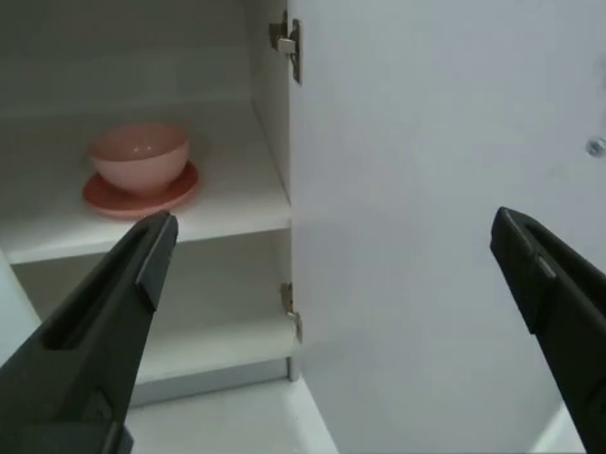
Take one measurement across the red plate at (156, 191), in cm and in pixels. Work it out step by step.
True span ~ 15.4 cm
Edges: (83, 201), (196, 186)
Span in the image = sqrt((196 - 83)**2 + (201 - 186)**2) = 114 px
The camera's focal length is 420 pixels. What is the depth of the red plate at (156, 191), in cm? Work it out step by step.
Depth = focal length * true span / span in the image = 420 * 15.4 / 114 = 56.7 cm
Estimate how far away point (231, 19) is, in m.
0.803
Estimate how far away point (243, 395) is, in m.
0.782
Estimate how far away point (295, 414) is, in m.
0.755
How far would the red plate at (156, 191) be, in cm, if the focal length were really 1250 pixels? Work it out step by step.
Depth = focal length * true span / span in the image = 1250 * 15.4 / 114 = 168.9 cm
